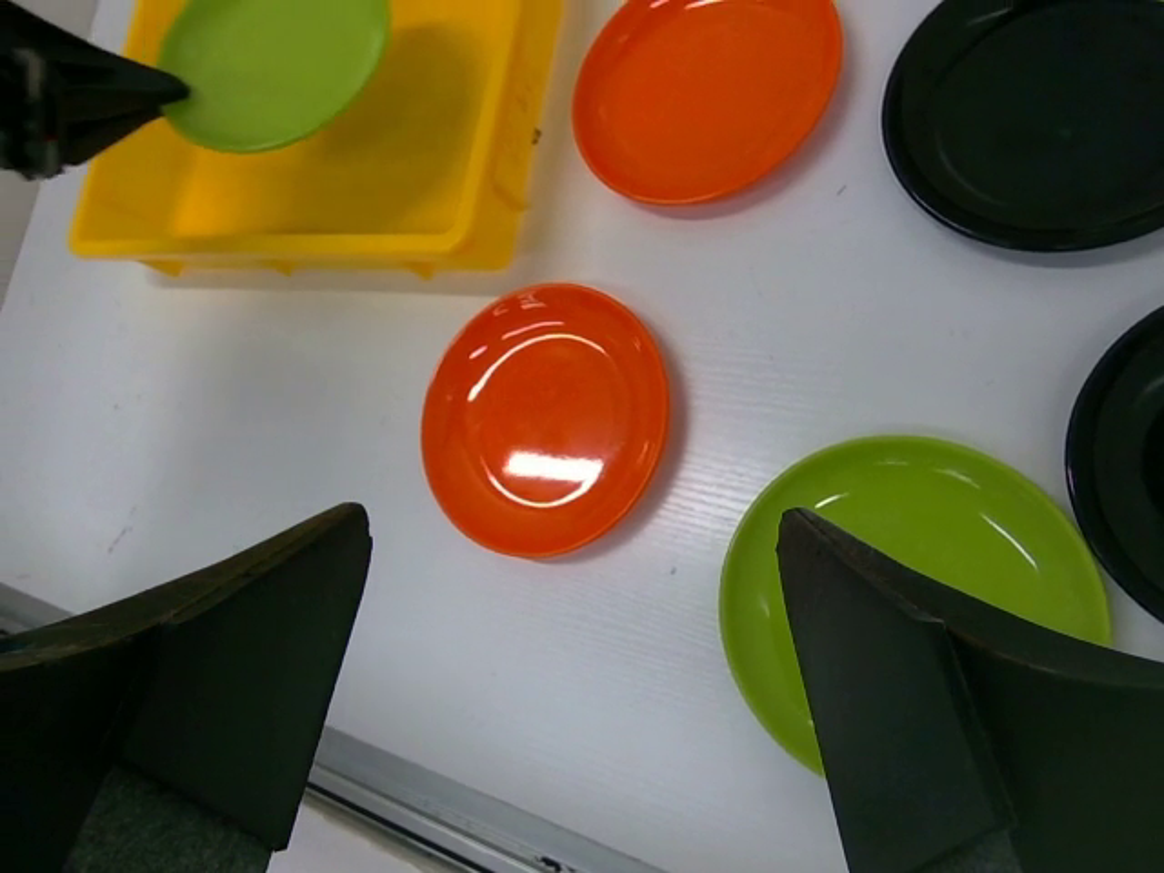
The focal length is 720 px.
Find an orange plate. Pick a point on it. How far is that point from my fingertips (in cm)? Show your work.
Where the fingertips would meet: at (570, 523), depth ~ 14.9 cm
Orange plate: at (548, 408), depth ~ 40.0 cm
Ahead = object depth - fingertip depth = 40.0 - 14.9 = 25.1 cm
Right of the fingertips ~ -2.2 cm
Down from the fingertips ~ -3.2 cm
Straight-line distance = sqrt(ahead**2 + right**2 + down**2) = sqrt(25.1**2 + (-2.2)**2 + (-3.2)**2) = 25.4 cm
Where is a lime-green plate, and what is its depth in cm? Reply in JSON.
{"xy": [273, 68], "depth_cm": 43.3}
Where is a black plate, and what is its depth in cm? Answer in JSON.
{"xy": [1024, 110], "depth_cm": 32.5}
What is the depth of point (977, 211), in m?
0.319
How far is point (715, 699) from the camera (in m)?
0.334
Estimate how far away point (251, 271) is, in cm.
52.7
